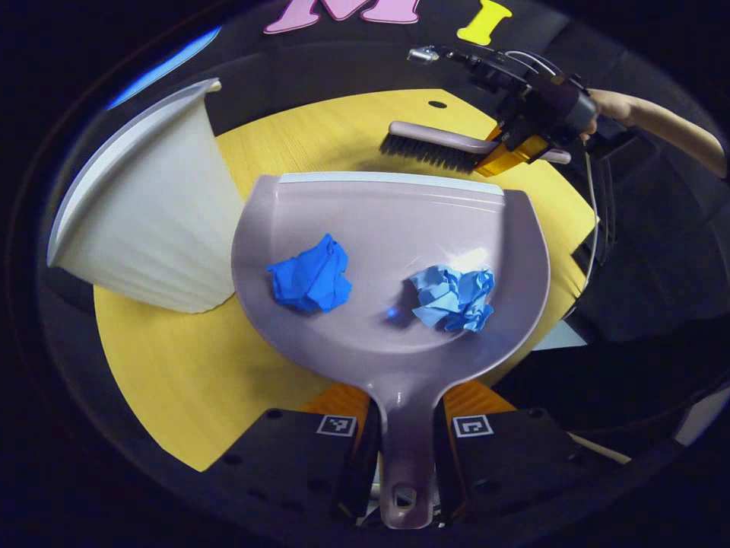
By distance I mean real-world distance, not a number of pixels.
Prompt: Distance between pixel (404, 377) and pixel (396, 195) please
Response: approx 12.8 centimetres

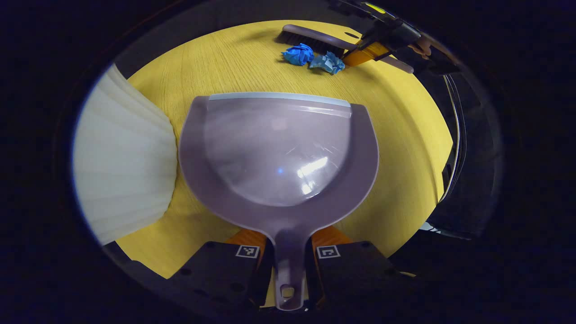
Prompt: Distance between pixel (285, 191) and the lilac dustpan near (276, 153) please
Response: approx 4.4 centimetres

